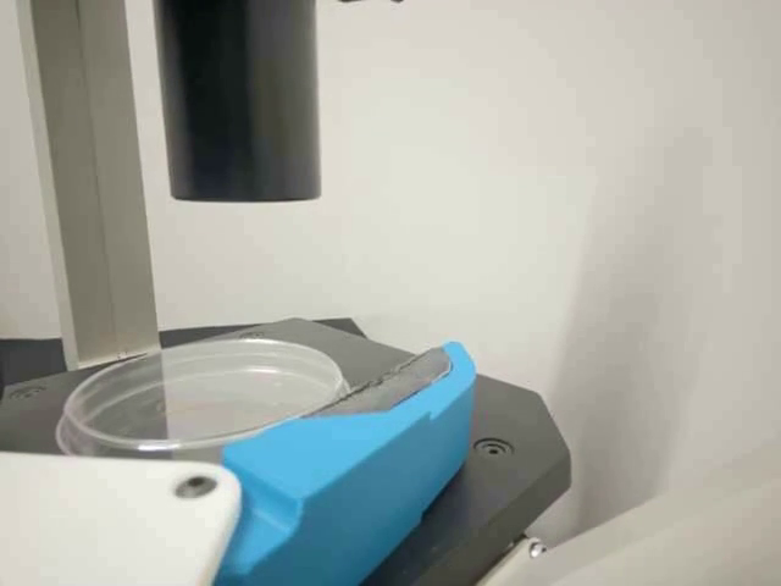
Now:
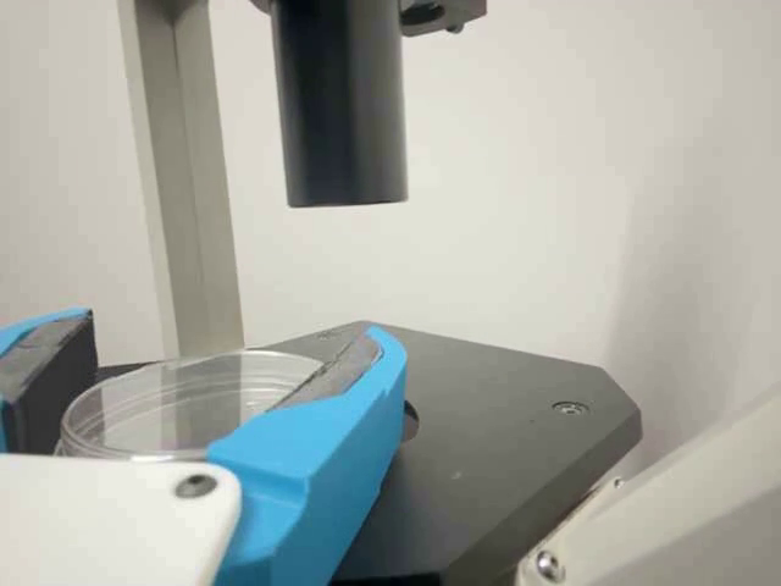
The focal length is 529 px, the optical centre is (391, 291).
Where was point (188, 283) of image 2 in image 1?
[86, 279]
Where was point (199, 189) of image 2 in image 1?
[99, 172]
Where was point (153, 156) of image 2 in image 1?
[40, 132]
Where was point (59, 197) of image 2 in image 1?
out of view
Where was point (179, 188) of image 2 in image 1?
[74, 170]
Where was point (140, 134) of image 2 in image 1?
[29, 106]
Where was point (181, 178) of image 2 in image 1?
[76, 159]
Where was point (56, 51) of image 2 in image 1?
out of view
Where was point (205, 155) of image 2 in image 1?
[106, 133]
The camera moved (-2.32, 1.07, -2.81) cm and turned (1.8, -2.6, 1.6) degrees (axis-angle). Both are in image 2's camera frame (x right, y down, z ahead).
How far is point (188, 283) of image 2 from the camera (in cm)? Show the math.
In image 1: (86, 279)
Lens distortion: small
Without the rotation = (86, 279) rotated by (-1.8, 2.6, -1.6) degrees = (117, 304)
Shift in x = 117 - 188 = -71 px
Pixels from centre = 117 - 391 = -274 px
Depth = (focal length * move right - pixels from centre * move ahead) / shift = (529 * (-2.32) - (-274) * (-2.81)) / (-71) = (-1227.28 - 769.94) / (-71) = -1997.22 / (-71) = 28.1 cm
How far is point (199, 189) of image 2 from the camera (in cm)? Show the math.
In image 1: (99, 172)
Lens distortion: small
Without the rotation = (99, 172) rotated by (-1.8, 2.6, -1.6) degrees = (128, 200)
Shift in x = 128 - 199 = -71 px
Pixels from centre = 128 - 391 = -263 px
Depth = (focal length * move right - pixels from centre * move ahead) / shift = (529 * (-2.32) - (-263) * (-2.81)) / (-71) = (-1227.28 - 739.03) / (-71) = -1966.31 / (-71) = 27.7 cm
